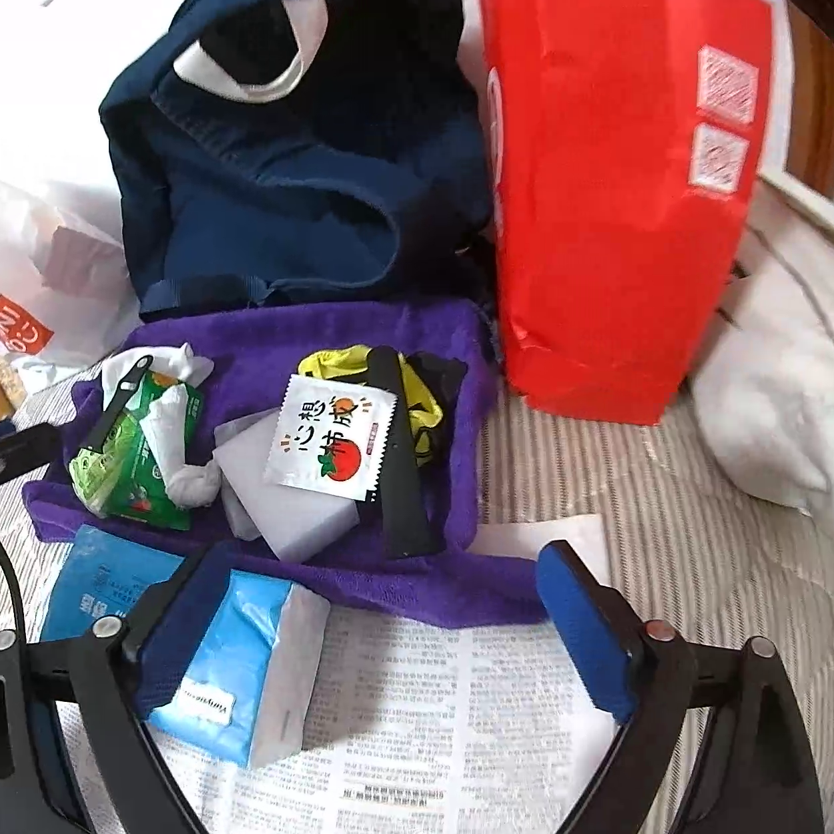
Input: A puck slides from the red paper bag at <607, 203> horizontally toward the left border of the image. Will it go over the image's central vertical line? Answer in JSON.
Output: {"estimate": "yes"}
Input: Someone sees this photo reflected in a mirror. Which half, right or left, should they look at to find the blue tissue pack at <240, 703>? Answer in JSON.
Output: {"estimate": "right"}
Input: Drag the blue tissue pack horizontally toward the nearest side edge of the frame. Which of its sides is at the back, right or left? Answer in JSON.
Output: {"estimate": "right"}
